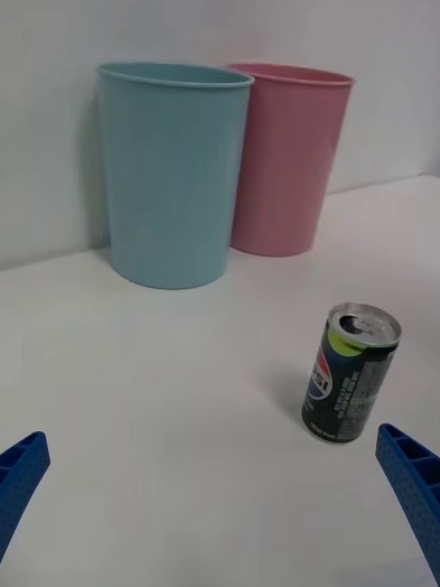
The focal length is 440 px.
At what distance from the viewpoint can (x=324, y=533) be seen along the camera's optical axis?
0.280 meters

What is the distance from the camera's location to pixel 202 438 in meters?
0.341

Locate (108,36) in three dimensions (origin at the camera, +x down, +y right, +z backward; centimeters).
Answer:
(-28.2, -12.3, -49.4)

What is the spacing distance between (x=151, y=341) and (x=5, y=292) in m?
0.186

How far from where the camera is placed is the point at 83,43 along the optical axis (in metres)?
0.482

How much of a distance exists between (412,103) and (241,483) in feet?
2.779

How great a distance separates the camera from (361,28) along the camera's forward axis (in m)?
0.710

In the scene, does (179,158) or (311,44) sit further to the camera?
(311,44)

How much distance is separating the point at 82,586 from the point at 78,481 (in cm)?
7.3

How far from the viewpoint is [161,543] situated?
0.266 meters

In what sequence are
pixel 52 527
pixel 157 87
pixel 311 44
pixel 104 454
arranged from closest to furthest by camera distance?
pixel 52 527 < pixel 104 454 < pixel 157 87 < pixel 311 44

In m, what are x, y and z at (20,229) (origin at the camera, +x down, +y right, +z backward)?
(-0.077, -0.240, -0.532)

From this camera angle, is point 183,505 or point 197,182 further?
point 197,182

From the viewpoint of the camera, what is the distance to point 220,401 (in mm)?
377

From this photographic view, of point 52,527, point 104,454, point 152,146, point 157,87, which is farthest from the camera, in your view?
point 152,146

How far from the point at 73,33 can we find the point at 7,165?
15.6 centimetres

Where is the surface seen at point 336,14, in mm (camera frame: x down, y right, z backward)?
(-411, 172, -667)

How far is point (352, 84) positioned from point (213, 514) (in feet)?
1.626

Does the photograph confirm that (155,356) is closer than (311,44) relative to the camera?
Yes

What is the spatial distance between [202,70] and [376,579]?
537 millimetres

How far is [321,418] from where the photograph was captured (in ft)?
1.114

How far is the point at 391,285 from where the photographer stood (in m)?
0.582

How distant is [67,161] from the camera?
52.9cm
